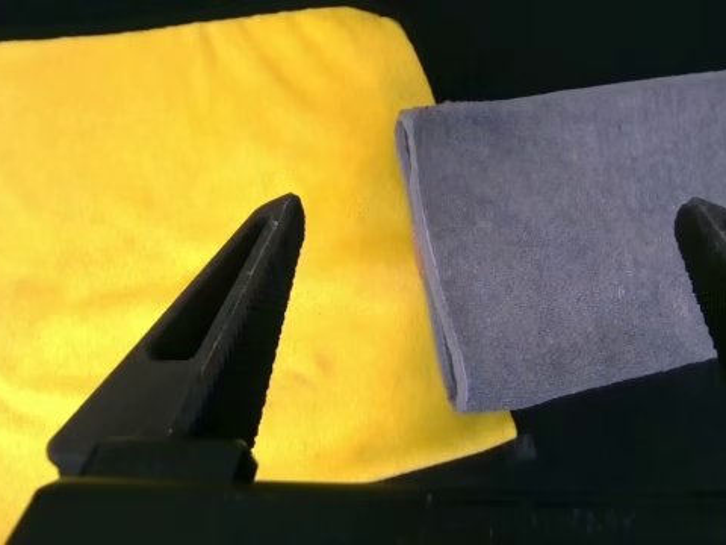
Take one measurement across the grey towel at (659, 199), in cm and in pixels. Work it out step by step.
Real size ≈ 18.1 cm
Opposite edges: (636, 83), (691, 360)
Apparent size = √((691 - 636)² + (360 - 83)²) = 282 px
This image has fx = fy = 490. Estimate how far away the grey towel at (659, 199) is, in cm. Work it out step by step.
Depth = focal length · real size / apparent size = 490 · 18.1 / 282 = 31.5 cm
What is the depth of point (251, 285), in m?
0.10
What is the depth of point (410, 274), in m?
0.27
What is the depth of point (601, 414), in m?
0.29
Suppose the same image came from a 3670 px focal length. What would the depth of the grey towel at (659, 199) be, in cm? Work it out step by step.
Depth = focal length · real size / apparent size = 3670 · 18.1 / 282 = 235.6 cm
